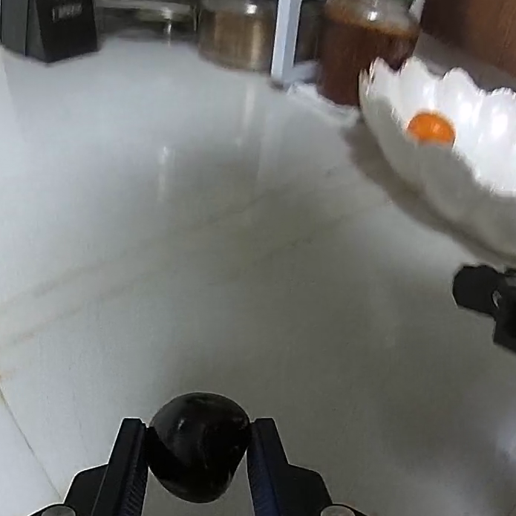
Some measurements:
If the picture were mirrored top-to-bottom, would the jar @ [369, 20] then sit nearer the bottom edge than the dark glossy fruit @ [195, 442]?
yes
If a spotlight sweeping sideways lit the dark glossy fruit @ [195, 442] first and then the jar @ [369, 20], which way was it moving, right or left?
right
Swiping on a touchscreen showing this image from the dark glossy fruit @ [195, 442] straight over to the jar @ [369, 20], would the swipe go right or left?
right
Which way should the gripper drift, left or right, to bump into the bowl @ [488, 167]?
right
If the photo were a map with north at the top, would the jar @ [369, 20] be north of the dark glossy fruit @ [195, 442]?
yes
